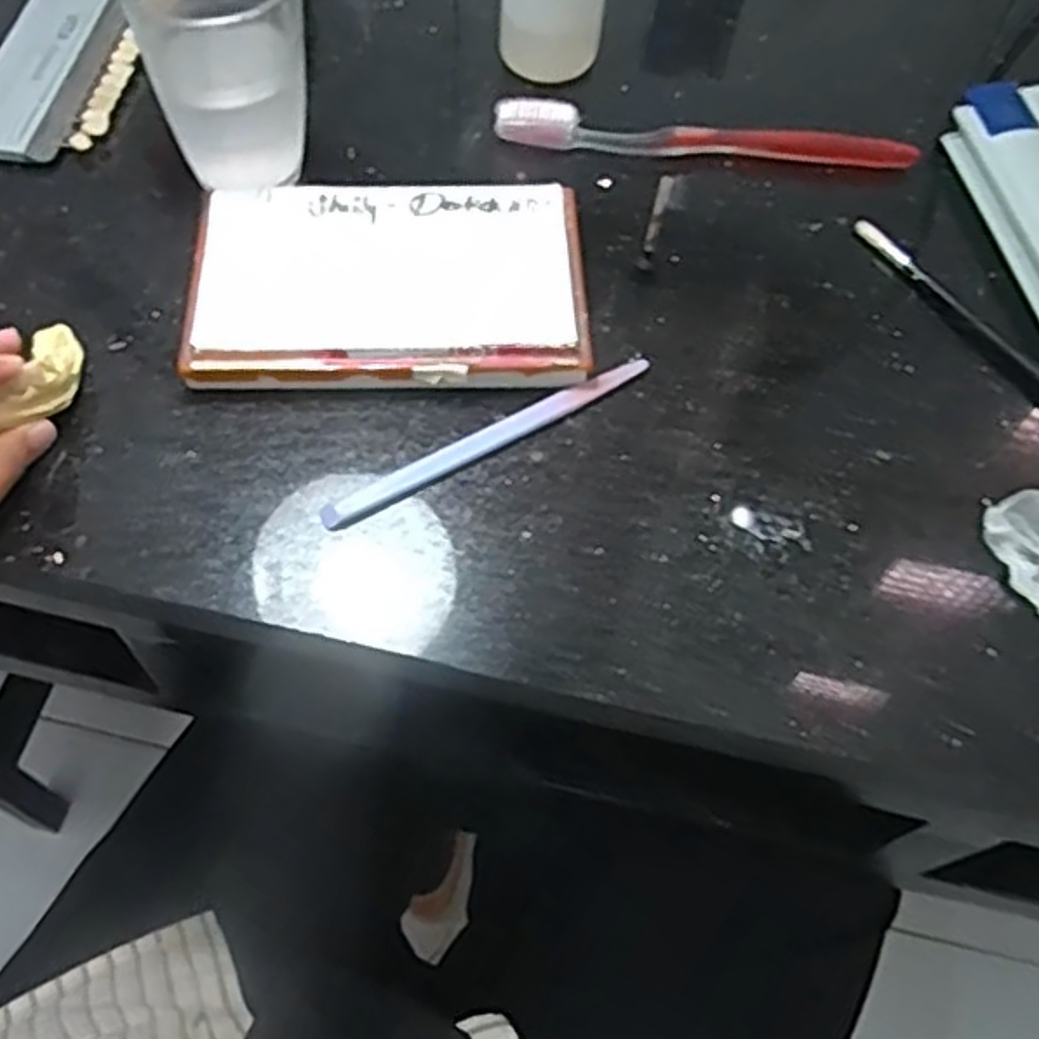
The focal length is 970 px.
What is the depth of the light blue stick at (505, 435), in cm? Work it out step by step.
Opposite edges: (322, 525), (647, 361)
Real span parallel to the image plane ≈ 13.7 cm
Span in the image = √((647 - 322)² + (525 - 361)²) = 364 px
Distance = focal length · real span / span in the image = 970 · 13.7 / 364 = 36.5 cm
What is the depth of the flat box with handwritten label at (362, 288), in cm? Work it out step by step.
Opposite edges: (189, 285), (584, 285)
Real span parallel to the image plane ≈ 15.9 cm
Span in the image = 584 - 189 = 395 px
Distance = focal length · real span / span in the image = 970 · 15.9 / 395 = 39.0 cm
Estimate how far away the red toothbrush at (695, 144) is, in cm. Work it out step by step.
Opposite edges: (492, 119), (911, 168)
Real span parallel to the image plane ≈ 19.4 cm
Span in the image = √((911 - 492)² + (168 - 119)²) = 422 px
Distance = focal length · real span / span in the image = 970 · 19.4 / 422 = 44.6 cm
